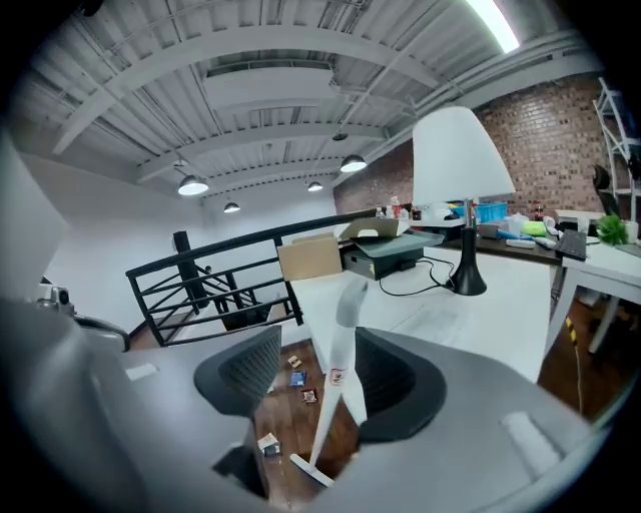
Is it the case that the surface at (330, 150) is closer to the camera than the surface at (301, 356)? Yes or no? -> No
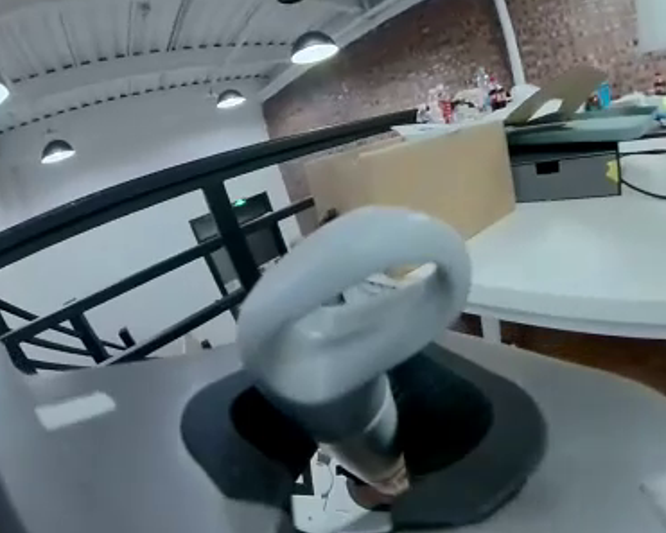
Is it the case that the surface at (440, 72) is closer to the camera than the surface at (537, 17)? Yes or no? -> No
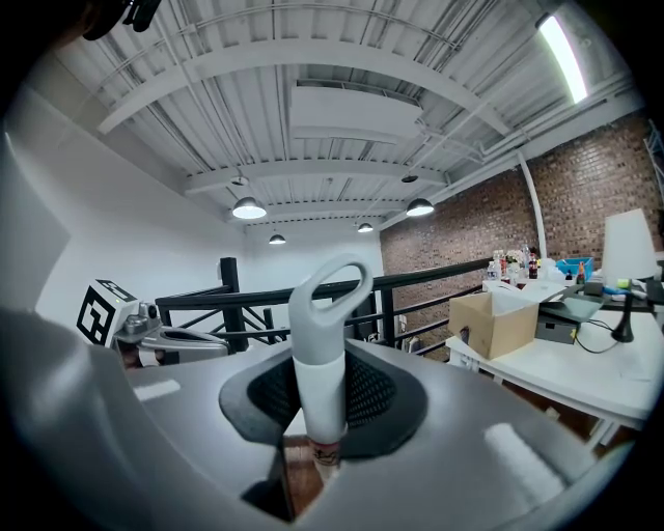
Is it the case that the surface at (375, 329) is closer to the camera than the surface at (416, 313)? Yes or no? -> No
